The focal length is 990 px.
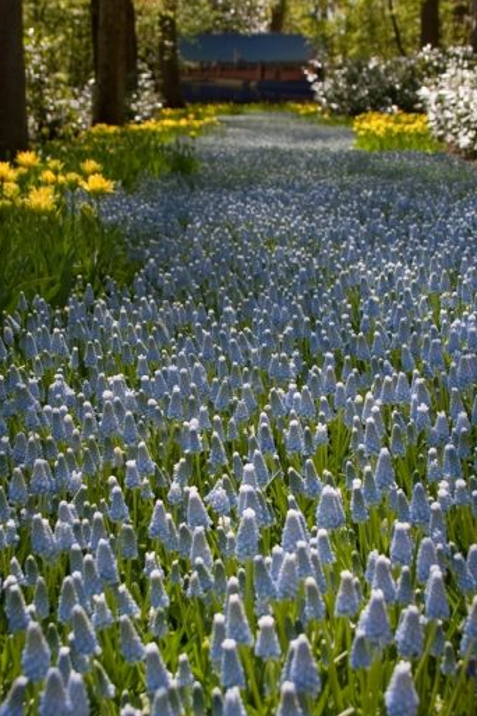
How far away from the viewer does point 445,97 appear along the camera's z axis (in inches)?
481

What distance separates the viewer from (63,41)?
63.5 feet

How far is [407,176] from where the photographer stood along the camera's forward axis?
336 inches

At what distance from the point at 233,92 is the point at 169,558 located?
127 ft

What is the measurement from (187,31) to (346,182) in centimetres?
2824

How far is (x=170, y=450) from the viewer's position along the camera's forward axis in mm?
2590

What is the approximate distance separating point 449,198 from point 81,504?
18.1 ft

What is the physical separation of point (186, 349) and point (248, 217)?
3206mm

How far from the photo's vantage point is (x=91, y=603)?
1.69 meters

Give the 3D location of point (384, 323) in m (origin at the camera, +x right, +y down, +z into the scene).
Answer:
(0.52, -0.12, 3.51)

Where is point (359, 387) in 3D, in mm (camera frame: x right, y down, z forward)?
(353, 86, 2898)

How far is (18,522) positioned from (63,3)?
55.4ft

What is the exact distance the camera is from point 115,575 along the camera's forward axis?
172 cm

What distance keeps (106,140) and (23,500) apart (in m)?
9.34

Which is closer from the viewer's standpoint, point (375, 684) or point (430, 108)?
point (375, 684)

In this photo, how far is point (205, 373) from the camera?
2.85 m

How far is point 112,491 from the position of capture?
6.53ft

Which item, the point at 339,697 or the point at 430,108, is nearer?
the point at 339,697

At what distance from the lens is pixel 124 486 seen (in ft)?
7.82

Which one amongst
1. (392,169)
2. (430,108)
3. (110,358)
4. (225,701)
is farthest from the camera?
(430,108)

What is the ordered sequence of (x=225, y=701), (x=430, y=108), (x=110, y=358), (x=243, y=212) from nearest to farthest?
(x=225, y=701), (x=110, y=358), (x=243, y=212), (x=430, y=108)

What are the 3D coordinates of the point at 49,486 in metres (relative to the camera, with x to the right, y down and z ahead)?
(-0.41, 0.28, 2.15)
